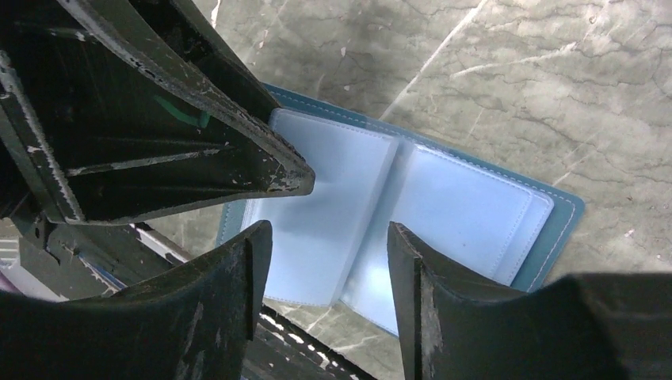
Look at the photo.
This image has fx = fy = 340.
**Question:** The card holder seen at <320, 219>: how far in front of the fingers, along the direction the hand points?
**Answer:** Roughly 0.4 inches

